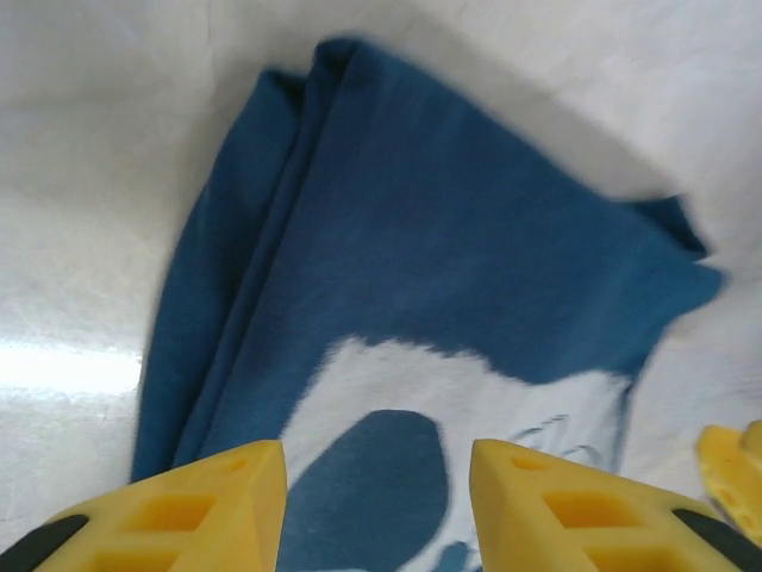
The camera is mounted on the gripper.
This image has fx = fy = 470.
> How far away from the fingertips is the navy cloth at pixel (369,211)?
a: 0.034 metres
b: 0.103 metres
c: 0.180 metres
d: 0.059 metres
d
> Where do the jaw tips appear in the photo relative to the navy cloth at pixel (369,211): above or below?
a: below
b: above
a
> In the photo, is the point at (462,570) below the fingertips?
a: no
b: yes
b
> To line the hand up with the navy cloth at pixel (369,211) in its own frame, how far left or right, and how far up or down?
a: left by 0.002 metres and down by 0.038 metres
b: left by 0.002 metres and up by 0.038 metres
b
